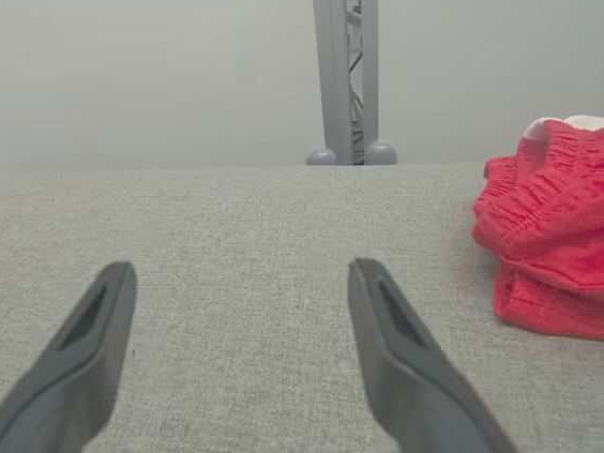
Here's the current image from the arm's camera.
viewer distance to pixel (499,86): 60.3 centimeters
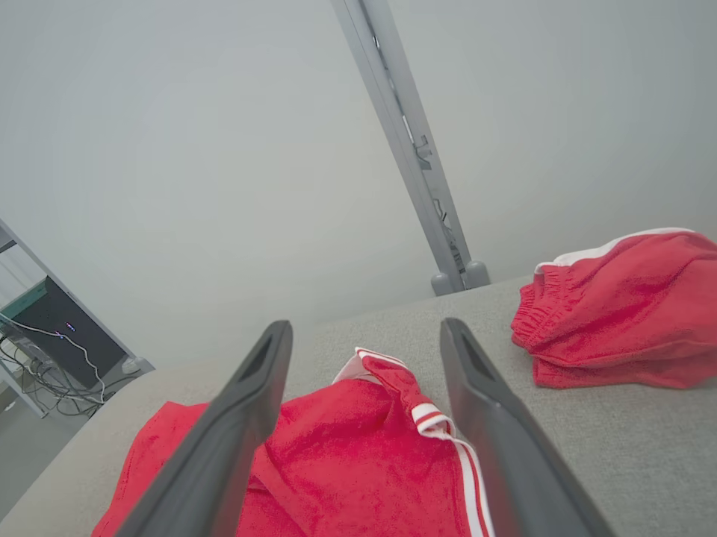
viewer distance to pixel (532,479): 6.0 centimeters
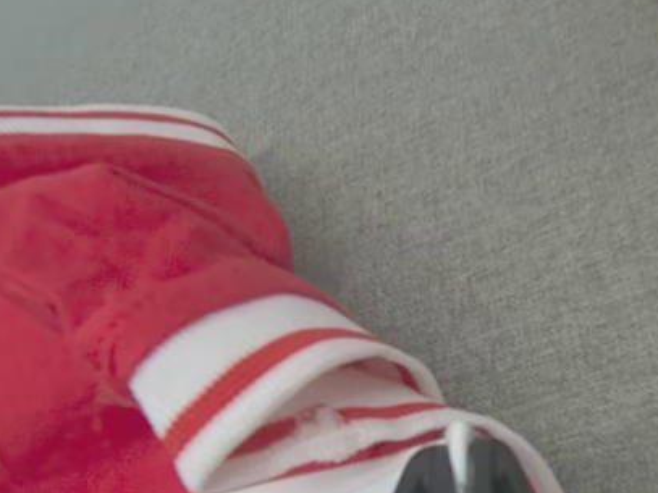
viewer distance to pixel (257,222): 14.0 centimeters
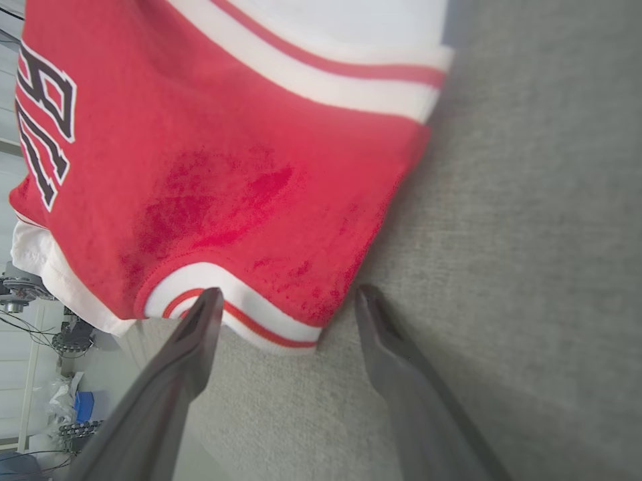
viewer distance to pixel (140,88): 10.5 centimeters
